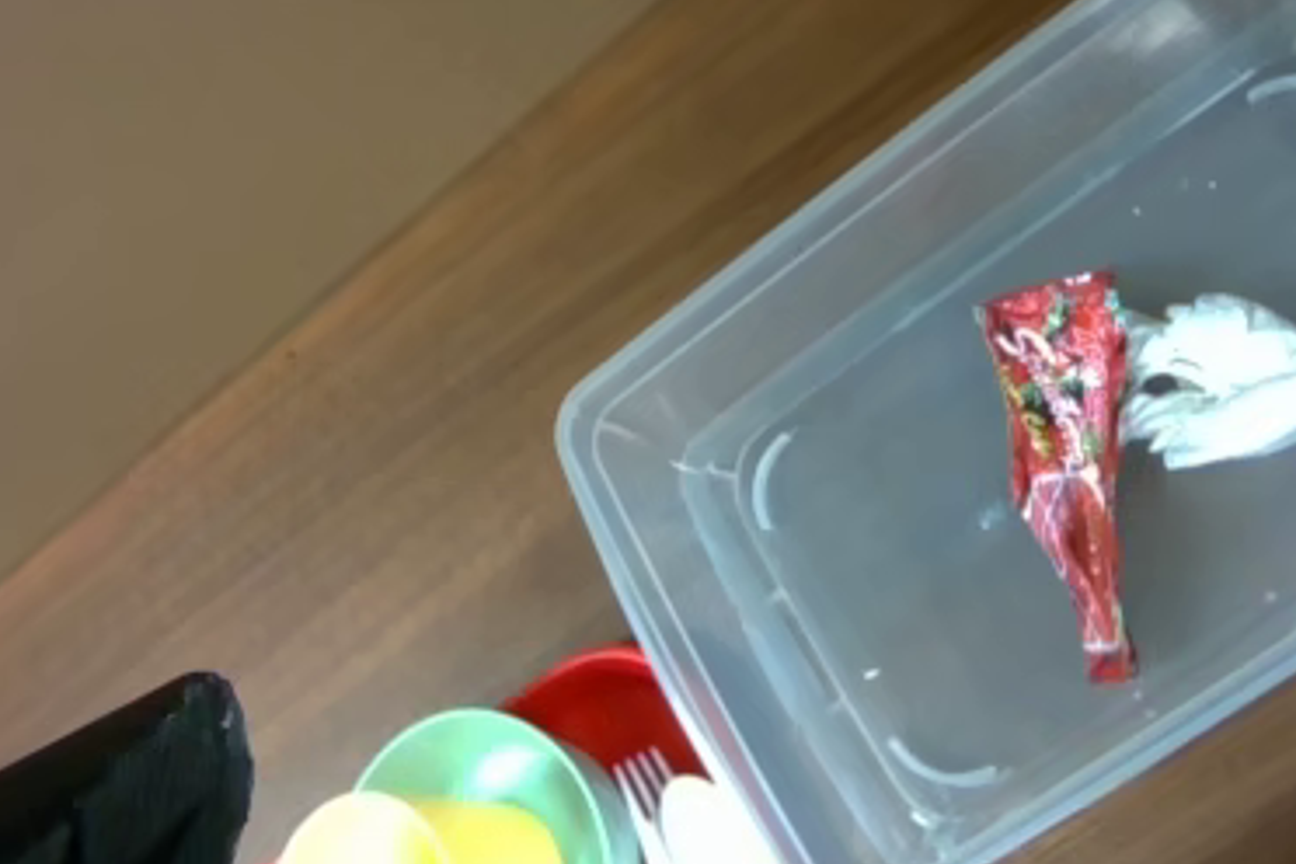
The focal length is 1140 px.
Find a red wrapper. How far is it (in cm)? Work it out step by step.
Pixel: (1057, 339)
Edge pixels: (1044, 284), (1116, 682)
Apparent span = √((1116 - 1044)² + (682 - 284)²) = 404 px
Actual span ≈ 13.3 cm
Depth = focal length × actual span / apparent span = 1140 × 13.3 / 404 = 37.5 cm
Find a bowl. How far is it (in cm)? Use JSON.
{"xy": [468, 757], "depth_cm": 41.3}
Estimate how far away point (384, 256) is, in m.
0.55
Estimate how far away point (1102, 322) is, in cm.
37.5
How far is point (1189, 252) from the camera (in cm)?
41.3
